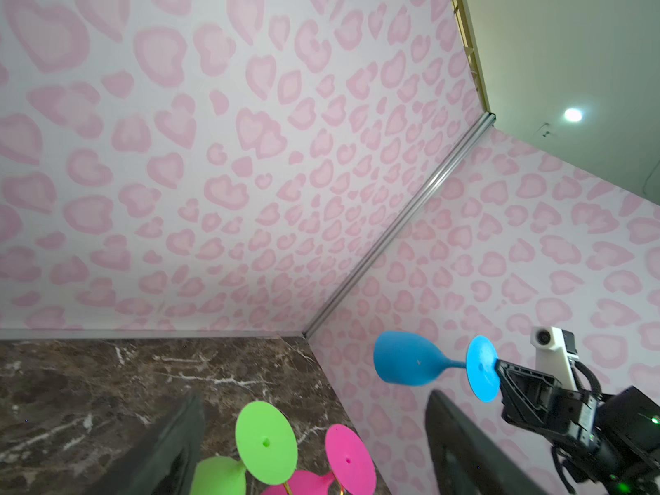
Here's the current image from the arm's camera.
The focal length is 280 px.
Between the spot at 237,435 and the spot at 122,335, the one closer to the camera is the spot at 237,435.
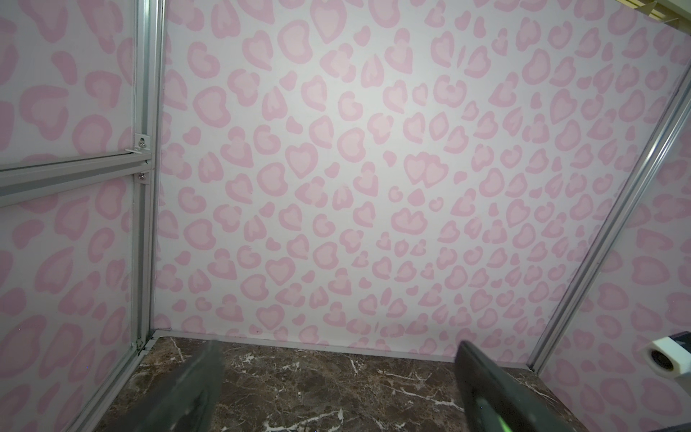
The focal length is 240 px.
Between the spot at 591,383 and the spot at 412,16, the one closer to the camera is the spot at 412,16.
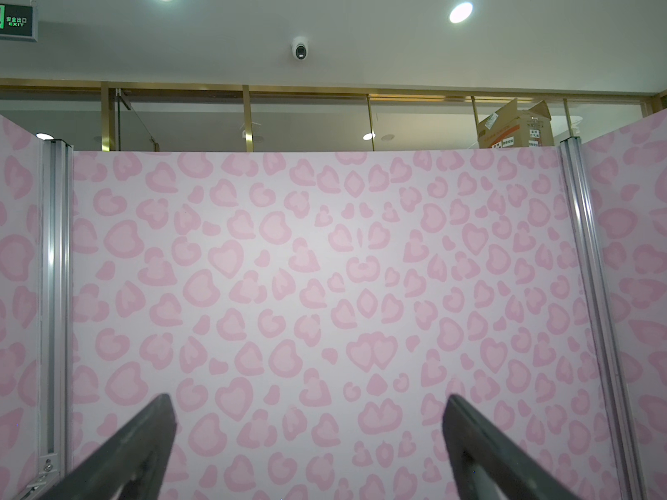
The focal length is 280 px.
Between the spot at 187,249 and the spot at 393,190, the one closer to the camera is the spot at 187,249.
